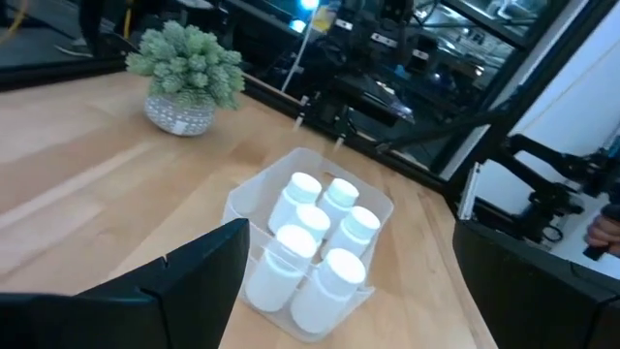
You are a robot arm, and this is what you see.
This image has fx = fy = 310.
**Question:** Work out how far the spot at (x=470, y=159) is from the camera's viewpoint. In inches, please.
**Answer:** 28.7 in.

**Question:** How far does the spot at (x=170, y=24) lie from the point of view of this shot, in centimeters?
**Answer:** Around 39.2 cm.

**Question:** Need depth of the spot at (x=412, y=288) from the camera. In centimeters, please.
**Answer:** Somewhere near 39.7 cm.

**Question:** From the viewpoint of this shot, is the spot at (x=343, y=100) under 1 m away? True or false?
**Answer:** True.

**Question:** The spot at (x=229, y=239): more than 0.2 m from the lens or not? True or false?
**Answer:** False.

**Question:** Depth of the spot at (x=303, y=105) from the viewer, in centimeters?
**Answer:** Around 77.5 cm.

